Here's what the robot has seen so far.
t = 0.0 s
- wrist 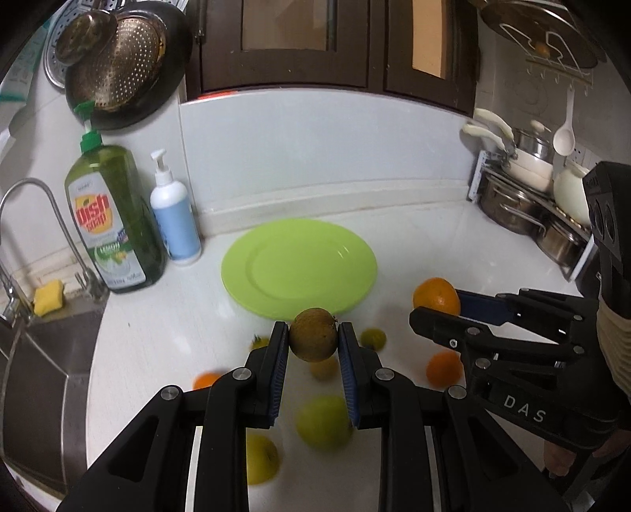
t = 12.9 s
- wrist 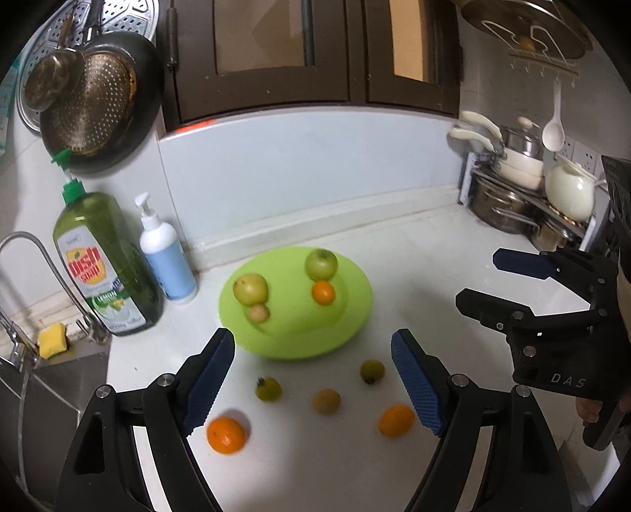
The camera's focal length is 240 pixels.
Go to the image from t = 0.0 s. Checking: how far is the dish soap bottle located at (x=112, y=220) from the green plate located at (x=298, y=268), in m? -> 0.274 meters.
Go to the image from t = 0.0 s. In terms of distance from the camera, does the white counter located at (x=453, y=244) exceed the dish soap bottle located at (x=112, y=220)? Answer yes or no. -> Yes.
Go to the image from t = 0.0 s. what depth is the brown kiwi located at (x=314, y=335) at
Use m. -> 0.110 meters.
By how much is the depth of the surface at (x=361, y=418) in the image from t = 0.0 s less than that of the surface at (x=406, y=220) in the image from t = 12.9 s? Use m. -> 0.476 meters.
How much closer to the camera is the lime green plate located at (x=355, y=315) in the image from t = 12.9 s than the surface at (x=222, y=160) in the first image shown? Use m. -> 0.049 meters.
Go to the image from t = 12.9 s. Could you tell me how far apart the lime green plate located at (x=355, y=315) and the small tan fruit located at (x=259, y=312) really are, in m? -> 0.125 meters.
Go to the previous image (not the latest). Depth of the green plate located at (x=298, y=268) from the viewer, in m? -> 0.350 meters.
